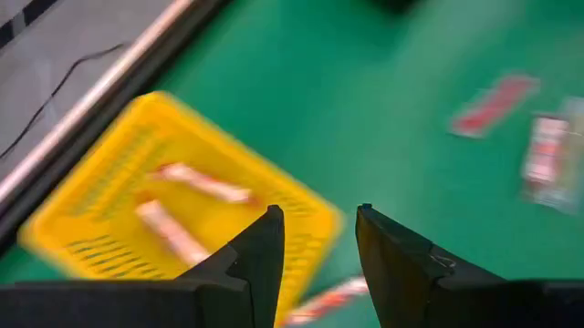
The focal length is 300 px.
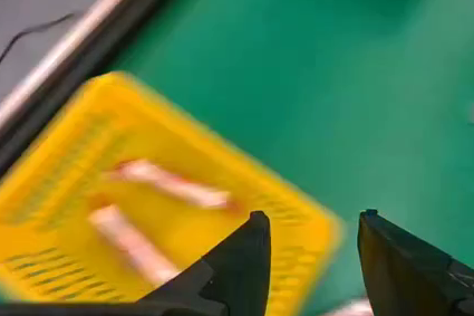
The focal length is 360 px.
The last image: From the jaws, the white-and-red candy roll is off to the left as seen in the photo.
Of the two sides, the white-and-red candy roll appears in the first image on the left.
